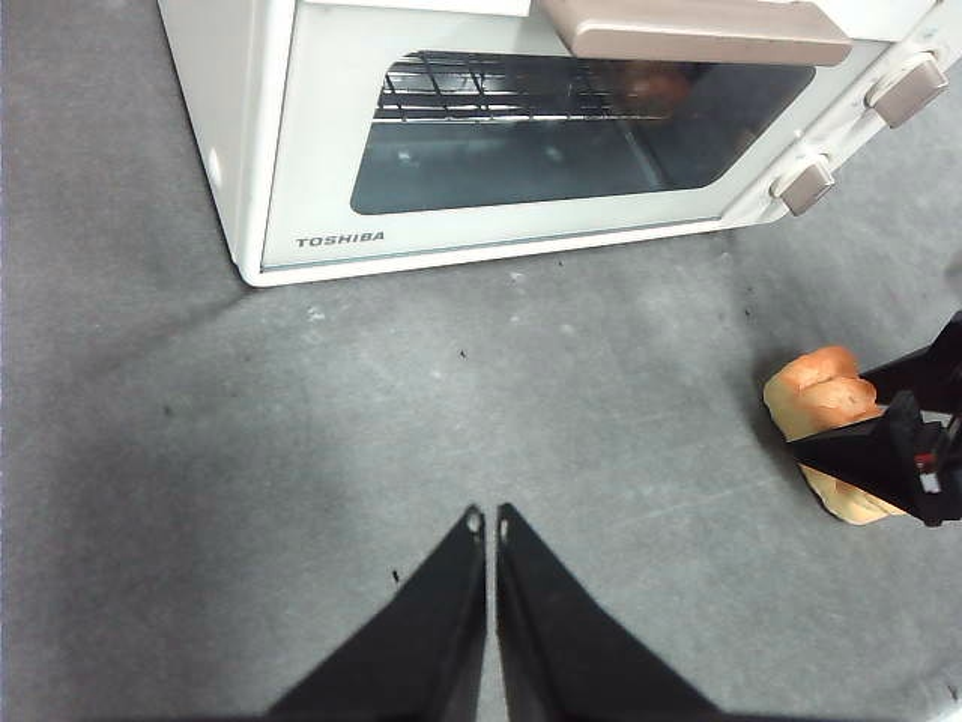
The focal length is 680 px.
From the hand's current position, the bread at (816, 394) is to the right.
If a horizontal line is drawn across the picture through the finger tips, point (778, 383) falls above it.
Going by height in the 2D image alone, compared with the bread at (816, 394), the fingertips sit lower.
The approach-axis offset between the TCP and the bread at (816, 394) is 26 cm.
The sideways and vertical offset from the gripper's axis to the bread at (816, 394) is 19 cm to the right and 9 cm down.
